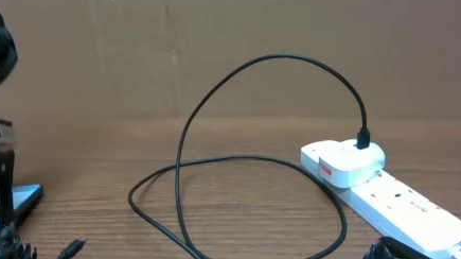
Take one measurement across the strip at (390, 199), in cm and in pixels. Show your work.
True size ≈ 19.4 cm
Edges: (323, 141), (451, 253)
Apparent size = √((451 − 323)² + (253 − 141)²) = 170 px
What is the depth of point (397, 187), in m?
0.376
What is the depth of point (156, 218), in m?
0.399
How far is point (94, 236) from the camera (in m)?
0.378
